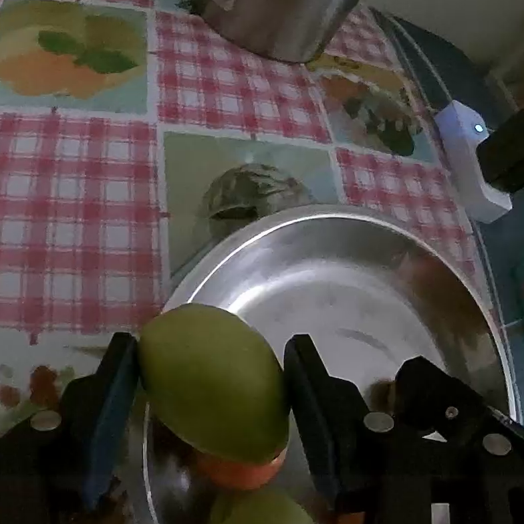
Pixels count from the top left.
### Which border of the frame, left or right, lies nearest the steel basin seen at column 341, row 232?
right

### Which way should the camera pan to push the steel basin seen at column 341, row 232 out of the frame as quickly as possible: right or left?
left

